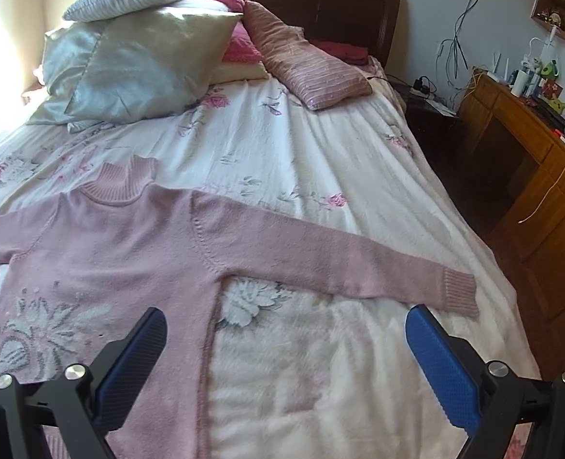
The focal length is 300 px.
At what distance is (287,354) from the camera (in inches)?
15.37

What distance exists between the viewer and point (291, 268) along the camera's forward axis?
18.88 inches

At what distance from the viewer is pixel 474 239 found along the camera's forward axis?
600 millimetres

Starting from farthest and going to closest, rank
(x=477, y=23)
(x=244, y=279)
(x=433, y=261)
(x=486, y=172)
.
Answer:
(x=486, y=172) > (x=477, y=23) > (x=433, y=261) > (x=244, y=279)

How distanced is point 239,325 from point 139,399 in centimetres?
18.3

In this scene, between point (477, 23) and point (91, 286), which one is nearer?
point (91, 286)

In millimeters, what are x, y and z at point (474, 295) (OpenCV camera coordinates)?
(365, 128, 467)

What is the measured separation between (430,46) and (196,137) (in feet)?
5.614

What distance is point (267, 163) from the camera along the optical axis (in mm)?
684

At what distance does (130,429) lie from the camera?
28.6 cm

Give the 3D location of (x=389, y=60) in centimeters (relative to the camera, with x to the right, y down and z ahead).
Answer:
(68.8, -108.6, 159.4)

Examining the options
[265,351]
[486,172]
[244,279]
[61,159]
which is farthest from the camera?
[486,172]

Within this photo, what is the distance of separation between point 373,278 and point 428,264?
12.7 centimetres

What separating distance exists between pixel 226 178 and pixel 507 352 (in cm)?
66.8

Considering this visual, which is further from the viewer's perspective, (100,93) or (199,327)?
(100,93)

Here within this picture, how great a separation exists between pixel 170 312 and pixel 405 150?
0.786 metres

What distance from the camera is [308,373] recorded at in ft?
1.237

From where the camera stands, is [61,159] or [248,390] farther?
[61,159]

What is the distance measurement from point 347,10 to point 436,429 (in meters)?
1.780

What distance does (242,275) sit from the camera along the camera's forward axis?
0.457 meters

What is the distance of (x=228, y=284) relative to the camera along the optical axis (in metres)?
0.445

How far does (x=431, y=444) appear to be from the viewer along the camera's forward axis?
306 millimetres

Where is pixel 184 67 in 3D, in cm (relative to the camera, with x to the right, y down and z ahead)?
(-28.4, -46.4, 72.7)
